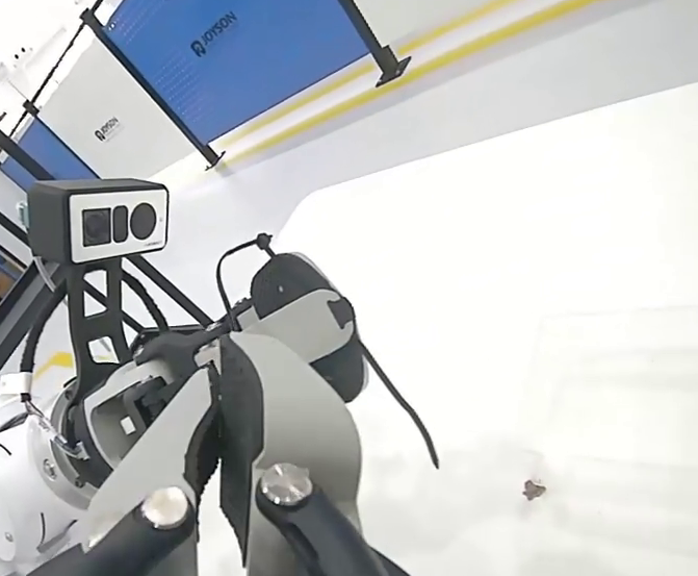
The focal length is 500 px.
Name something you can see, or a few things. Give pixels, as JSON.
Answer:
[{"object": "tie", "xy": [408, 409]}]

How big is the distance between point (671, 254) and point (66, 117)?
14.515 feet

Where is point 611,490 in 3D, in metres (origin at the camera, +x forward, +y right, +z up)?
(0.291, 0.138, -0.109)

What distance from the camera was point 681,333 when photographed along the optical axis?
0.332 metres

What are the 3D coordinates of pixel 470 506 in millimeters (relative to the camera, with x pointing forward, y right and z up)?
(322, 73, -137)

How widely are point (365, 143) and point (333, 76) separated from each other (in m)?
0.741

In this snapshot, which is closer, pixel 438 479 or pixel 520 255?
pixel 438 479

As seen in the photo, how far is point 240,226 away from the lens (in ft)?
8.943

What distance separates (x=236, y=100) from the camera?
127.10 inches

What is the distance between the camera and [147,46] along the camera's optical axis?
3055 millimetres

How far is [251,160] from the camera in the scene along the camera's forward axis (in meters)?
3.358

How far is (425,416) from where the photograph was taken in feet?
1.264

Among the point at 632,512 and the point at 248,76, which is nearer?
the point at 632,512

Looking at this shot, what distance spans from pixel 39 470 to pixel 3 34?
5.710m

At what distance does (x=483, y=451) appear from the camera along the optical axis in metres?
0.344

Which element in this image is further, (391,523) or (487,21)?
(487,21)

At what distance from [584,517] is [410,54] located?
106.71 inches

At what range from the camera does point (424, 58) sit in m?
2.625
